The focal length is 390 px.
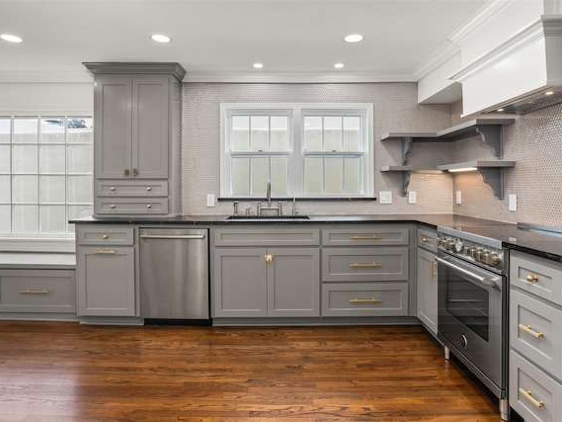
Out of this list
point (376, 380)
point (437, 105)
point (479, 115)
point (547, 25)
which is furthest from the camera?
point (437, 105)

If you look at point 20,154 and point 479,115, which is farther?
point 20,154

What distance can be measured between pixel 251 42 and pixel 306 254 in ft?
5.95

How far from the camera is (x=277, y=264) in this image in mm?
3364

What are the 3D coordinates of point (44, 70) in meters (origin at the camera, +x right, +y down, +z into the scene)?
(-2.41, -1.43, 4.04)

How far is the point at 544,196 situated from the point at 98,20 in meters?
3.34

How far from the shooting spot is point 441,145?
13.1 feet

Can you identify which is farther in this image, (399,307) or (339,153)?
(339,153)

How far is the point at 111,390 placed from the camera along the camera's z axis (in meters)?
2.36

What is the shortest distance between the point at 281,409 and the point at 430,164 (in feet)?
9.52

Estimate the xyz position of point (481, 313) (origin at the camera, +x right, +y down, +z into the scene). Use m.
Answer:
(1.15, 0.59, 2.17)

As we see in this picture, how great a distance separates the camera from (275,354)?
9.33 ft

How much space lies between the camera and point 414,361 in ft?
8.80

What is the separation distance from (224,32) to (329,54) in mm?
965

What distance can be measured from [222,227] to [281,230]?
1.66 ft

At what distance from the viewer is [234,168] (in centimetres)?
408

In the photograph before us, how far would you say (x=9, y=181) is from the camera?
423cm

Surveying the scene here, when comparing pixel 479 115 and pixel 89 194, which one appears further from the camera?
pixel 89 194

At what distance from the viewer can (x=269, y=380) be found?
244 centimetres

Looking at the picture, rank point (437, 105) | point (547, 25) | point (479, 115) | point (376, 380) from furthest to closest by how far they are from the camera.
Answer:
point (437, 105)
point (479, 115)
point (376, 380)
point (547, 25)

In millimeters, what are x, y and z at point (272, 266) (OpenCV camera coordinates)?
(-75, 480, 3360)

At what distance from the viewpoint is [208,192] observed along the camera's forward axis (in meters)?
4.04

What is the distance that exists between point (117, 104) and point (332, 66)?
2.07 meters
